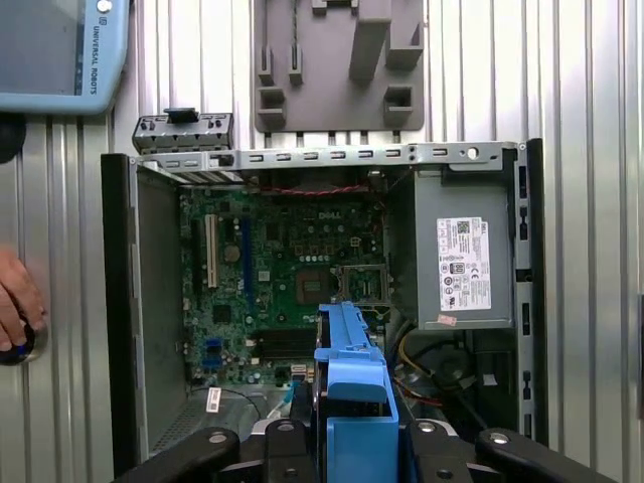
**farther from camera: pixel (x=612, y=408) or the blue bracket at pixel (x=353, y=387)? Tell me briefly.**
Looks like pixel (x=612, y=408).

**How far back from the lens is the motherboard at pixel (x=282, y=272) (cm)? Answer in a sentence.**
It's roughly 47 cm from the lens.

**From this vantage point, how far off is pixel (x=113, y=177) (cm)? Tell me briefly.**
Looks like 32 cm.

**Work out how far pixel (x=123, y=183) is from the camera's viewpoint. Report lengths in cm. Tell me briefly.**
32 cm, roughly.

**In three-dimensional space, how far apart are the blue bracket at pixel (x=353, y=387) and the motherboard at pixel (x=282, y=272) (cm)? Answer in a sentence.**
My estimate is 36 cm.

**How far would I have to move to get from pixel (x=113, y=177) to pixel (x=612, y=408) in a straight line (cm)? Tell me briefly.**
Around 61 cm.

